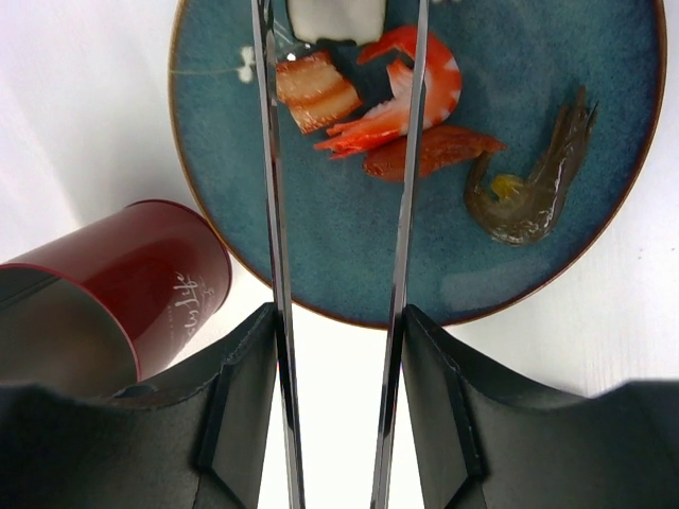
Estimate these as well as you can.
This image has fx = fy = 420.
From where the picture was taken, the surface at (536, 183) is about 19 cm away.
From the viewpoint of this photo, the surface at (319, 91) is 19 cm away.
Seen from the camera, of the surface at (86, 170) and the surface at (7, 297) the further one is the surface at (86, 170).
